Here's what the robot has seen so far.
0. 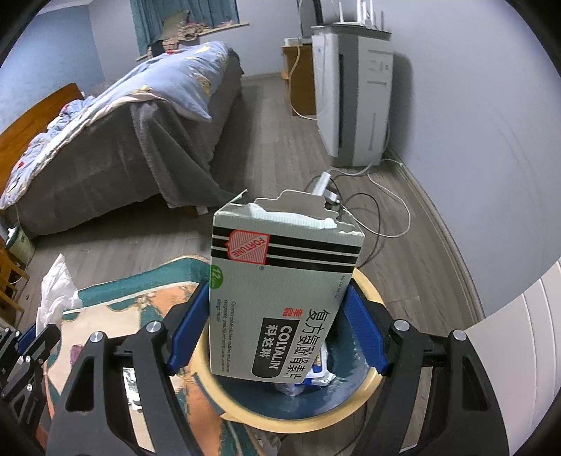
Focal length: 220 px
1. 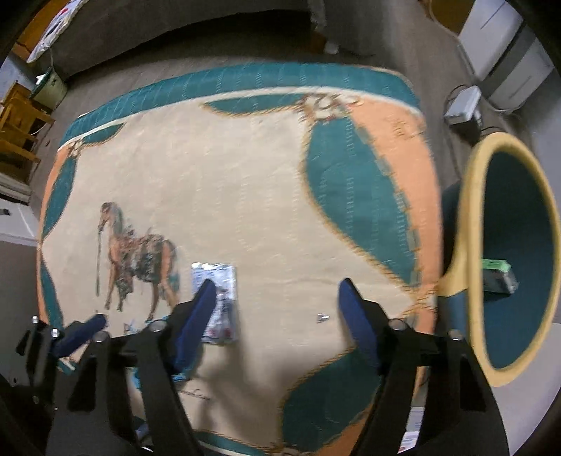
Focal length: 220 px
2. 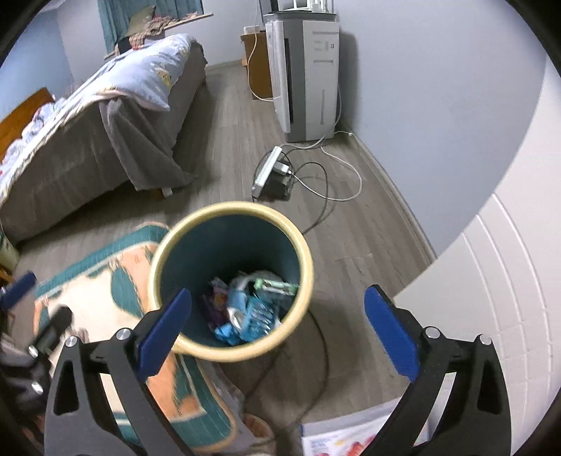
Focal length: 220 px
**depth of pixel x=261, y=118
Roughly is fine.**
Approx. 111 centimeters

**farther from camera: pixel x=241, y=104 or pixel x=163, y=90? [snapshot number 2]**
Pixel x=241, y=104

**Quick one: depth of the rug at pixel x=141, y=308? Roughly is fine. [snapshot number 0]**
Approx. 30 centimeters

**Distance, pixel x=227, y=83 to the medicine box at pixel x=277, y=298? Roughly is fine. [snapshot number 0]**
Approx. 148 centimeters

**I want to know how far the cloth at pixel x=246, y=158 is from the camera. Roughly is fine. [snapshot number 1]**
Approx. 16 centimeters

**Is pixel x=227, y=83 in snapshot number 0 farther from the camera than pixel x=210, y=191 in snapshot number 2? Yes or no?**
Yes

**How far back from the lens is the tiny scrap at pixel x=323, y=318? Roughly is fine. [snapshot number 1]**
Approx. 13 centimeters

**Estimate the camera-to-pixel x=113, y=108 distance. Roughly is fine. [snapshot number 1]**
Approx. 18 centimeters

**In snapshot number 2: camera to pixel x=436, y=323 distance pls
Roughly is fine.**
Approx. 30 centimeters

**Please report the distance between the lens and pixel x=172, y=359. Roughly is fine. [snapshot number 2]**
Approx. 25 centimeters

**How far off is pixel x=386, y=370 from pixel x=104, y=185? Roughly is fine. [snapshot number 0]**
Approx. 91 centimeters

